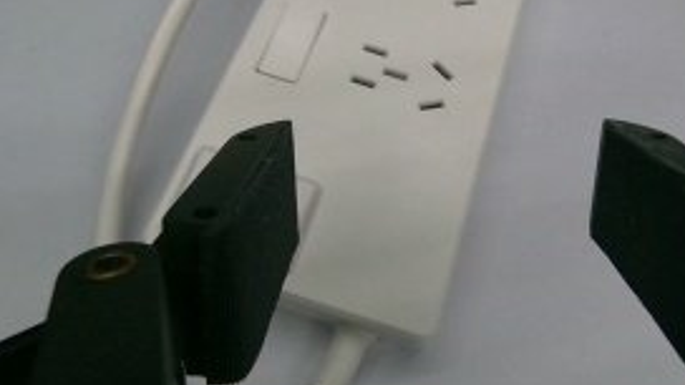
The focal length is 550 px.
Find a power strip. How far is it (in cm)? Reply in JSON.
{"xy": [371, 59], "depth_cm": 17.7}
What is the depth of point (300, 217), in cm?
15.4
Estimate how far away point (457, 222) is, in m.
0.159
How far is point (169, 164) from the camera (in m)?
0.181
